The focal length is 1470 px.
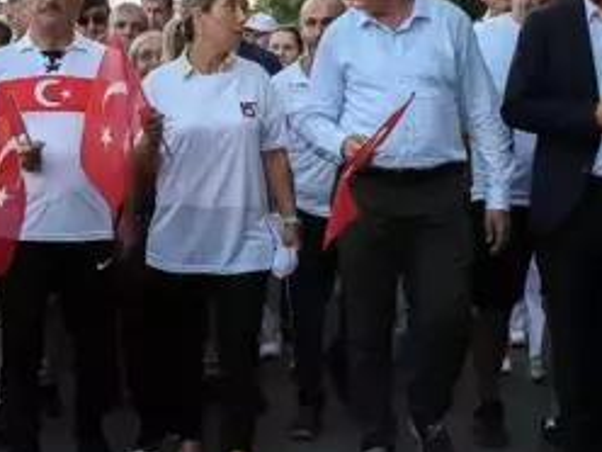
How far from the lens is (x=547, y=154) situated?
5.17m

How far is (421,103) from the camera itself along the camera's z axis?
5186mm

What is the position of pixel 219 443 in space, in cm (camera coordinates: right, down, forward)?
(-32, 85, 580)

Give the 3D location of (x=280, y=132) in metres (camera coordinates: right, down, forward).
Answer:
(-0.08, -0.34, 5.39)

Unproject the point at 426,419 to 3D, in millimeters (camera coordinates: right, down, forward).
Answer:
(459, 713, 5510)

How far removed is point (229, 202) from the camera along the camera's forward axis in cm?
526

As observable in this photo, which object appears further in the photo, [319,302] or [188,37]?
[319,302]

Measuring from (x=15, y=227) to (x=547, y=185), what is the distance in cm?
190

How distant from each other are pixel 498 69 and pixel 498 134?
114cm

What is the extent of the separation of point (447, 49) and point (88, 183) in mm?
1388

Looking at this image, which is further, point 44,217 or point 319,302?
point 319,302

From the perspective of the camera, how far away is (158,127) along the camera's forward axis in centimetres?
524

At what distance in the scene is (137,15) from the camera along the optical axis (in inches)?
353

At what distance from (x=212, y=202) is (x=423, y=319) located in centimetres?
86

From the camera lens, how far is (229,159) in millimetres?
5253

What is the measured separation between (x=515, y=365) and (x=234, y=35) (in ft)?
9.99

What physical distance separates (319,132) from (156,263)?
0.76 metres

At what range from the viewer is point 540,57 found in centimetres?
512

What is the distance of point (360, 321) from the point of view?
17.5 feet

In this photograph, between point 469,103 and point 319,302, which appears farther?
point 319,302

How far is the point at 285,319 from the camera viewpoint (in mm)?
8694
